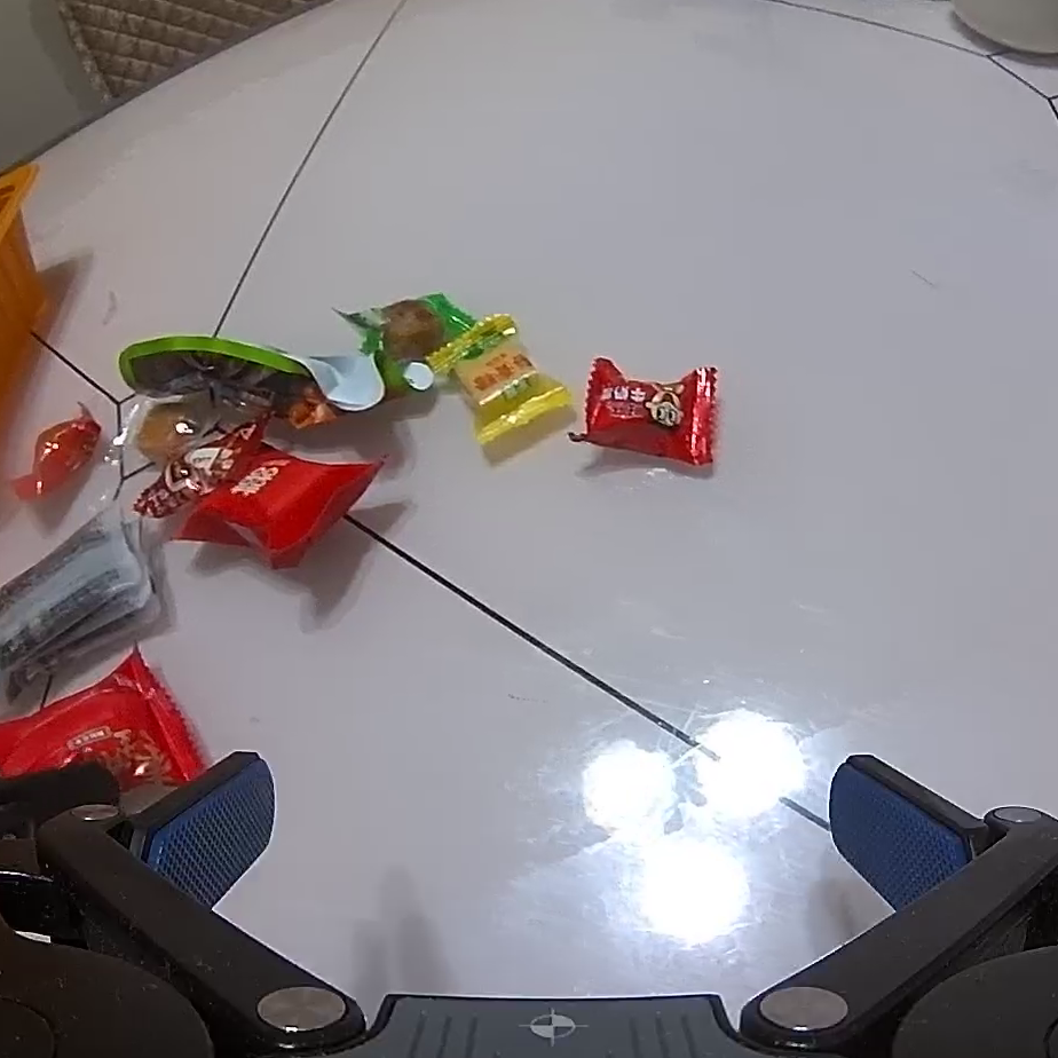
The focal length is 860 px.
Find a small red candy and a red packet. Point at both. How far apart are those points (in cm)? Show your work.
Small red candy: pixel (645, 418), depth ≈ 24.5 cm
Red packet: pixel (124, 723), depth ≈ 23.3 cm
Difference across the image ≈ 18.1 cm
Depth difference = 24.5 − 23.3 = 1.2 cm
Distance = √(difference across the image² + depth difference²) = √(18.1² + 1.2²) = 18.1 cm
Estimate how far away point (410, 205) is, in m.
0.348
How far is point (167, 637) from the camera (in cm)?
26.5
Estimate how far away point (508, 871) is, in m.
0.208
